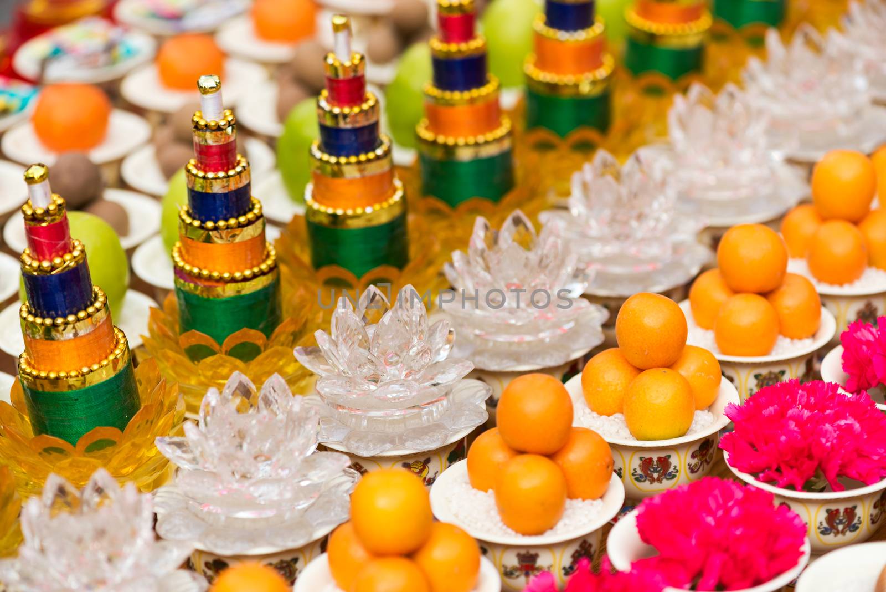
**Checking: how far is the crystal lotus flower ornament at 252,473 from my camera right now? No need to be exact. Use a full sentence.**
In camera coordinates, the crystal lotus flower ornament at 252,473 has a depth of 99 centimetres.

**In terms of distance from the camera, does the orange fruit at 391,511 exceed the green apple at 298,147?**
no

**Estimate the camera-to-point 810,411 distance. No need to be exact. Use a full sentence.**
From the viewpoint of this photo, point 810,411 is 102 centimetres away.

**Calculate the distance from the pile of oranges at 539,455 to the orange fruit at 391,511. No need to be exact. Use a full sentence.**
As the crow flies, the pile of oranges at 539,455 to the orange fruit at 391,511 is 10 centimetres.

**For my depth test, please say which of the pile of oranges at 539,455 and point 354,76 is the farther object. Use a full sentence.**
Measured from the camera, the farther of the pile of oranges at 539,455 and point 354,76 is point 354,76.

